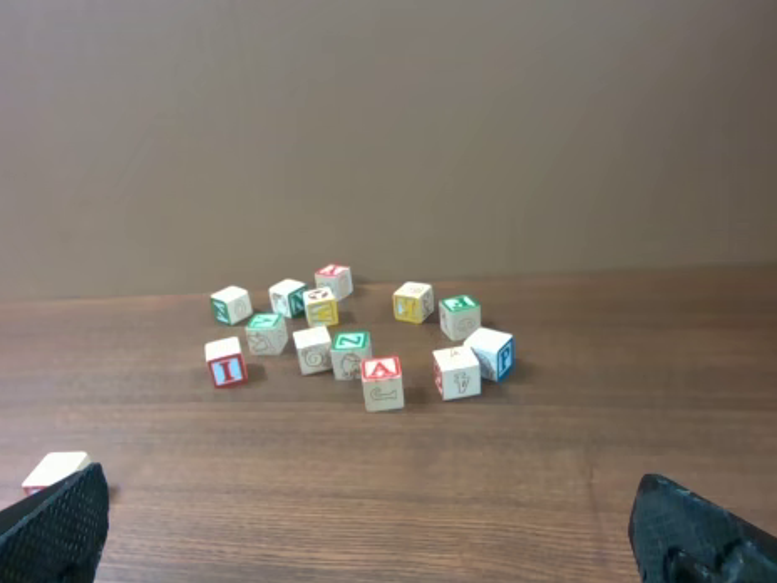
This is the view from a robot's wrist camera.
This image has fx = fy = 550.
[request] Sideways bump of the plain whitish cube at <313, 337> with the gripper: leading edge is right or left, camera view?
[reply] Left
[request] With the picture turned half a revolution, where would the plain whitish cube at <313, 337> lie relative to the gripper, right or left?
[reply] Right
